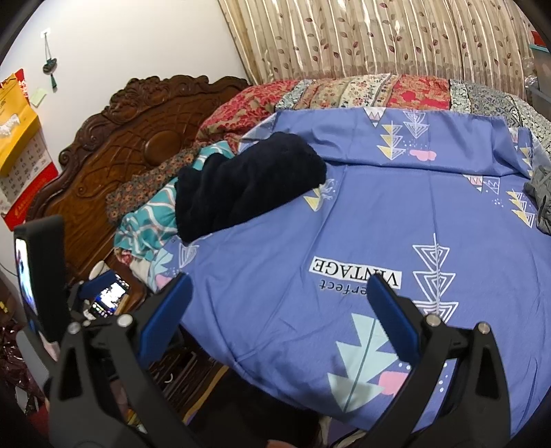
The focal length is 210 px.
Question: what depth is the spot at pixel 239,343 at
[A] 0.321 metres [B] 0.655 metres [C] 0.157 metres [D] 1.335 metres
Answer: A

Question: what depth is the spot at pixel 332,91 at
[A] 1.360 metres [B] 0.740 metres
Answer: B

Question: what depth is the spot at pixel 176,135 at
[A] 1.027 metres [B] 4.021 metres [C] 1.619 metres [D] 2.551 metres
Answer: A

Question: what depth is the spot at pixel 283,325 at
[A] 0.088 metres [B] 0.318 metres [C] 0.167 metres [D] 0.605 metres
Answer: B

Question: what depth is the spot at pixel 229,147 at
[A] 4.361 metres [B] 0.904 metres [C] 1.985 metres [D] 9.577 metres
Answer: B

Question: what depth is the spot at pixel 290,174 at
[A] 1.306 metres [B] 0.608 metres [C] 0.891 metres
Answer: B

